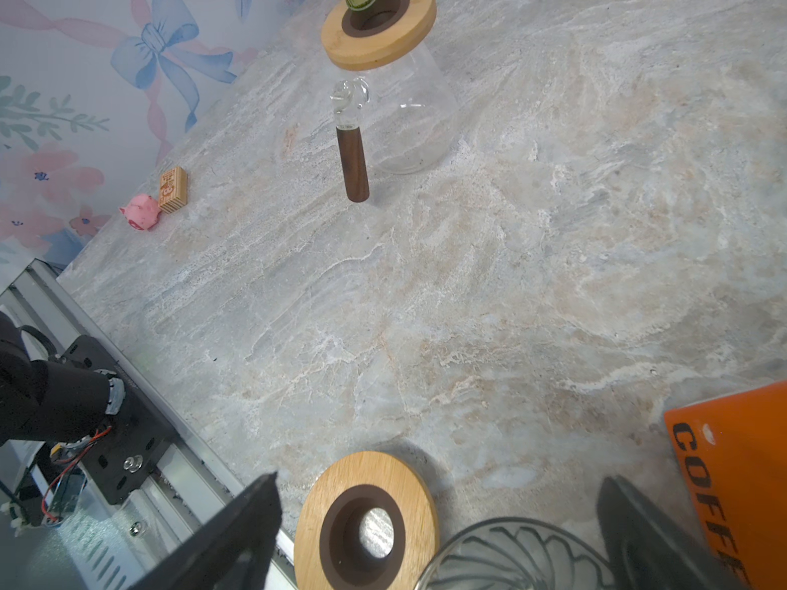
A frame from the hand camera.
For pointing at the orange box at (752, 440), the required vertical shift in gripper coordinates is down.
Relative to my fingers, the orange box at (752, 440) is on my right.
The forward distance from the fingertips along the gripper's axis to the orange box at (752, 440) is 4 centimetres.
